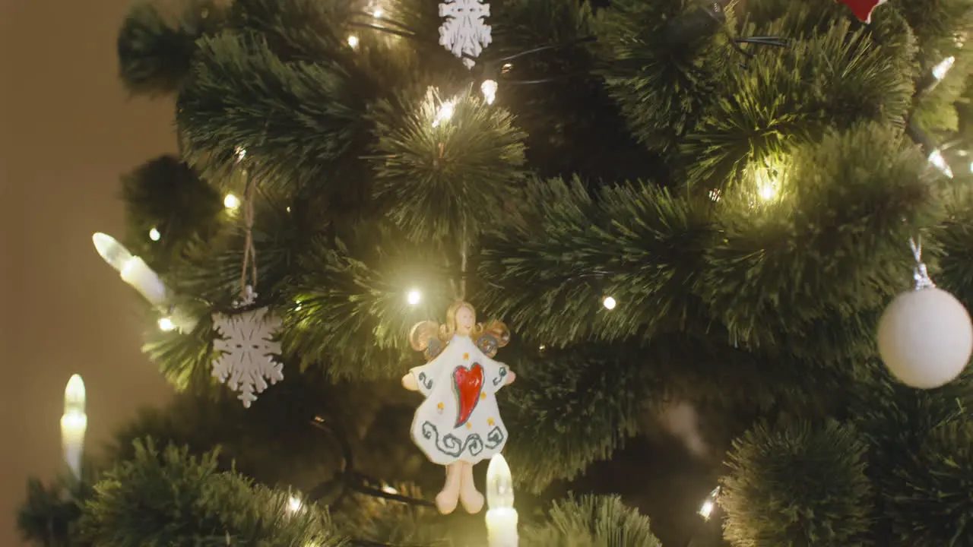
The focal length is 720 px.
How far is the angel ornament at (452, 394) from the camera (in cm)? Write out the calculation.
Endpoints: (449, 308), (481, 509)
True size ≈ 13.5 cm
Size in pixels = √((481 − 449)² + (509 − 308)²) = 204 px
Depth = focal length × true size / size in pixels = 720 × 13.5 / 204 = 47.6 cm
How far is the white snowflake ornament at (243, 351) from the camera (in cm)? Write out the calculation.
Endpoints: (247, 310), (247, 407)
True size ≈ 7.0 cm
Size in pixels = 407 − 310 = 97 px
Depth = focal length × true size / size in pixels = 720 × 7.0 / 97 = 52.0 cm
